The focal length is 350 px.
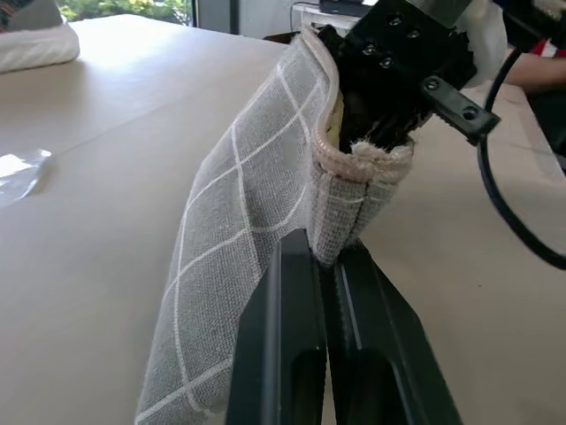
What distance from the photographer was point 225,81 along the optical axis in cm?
44.6

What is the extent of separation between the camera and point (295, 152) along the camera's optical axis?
132 millimetres

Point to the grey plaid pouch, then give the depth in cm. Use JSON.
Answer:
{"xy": [238, 240], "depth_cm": 12.1}

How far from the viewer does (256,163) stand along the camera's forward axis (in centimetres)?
14.3

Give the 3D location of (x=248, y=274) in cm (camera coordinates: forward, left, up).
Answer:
(10.9, 1.0, -1.9)

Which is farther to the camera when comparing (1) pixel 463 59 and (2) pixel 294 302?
(1) pixel 463 59

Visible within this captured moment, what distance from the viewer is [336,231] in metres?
0.071

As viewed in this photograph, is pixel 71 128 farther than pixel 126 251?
Yes

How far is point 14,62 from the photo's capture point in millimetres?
396

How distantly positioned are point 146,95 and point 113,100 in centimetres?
3.6

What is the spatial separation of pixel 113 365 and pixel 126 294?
1.65 inches

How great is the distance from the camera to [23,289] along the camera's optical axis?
178 mm

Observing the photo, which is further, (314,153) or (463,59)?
(463,59)

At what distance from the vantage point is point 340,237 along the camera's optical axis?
0.235ft

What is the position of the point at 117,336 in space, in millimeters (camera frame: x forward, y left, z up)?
(158, 75, -55)

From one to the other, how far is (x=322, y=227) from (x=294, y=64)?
10.2 centimetres

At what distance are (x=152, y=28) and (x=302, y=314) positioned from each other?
73.5cm

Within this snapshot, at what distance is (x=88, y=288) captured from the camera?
18.1cm
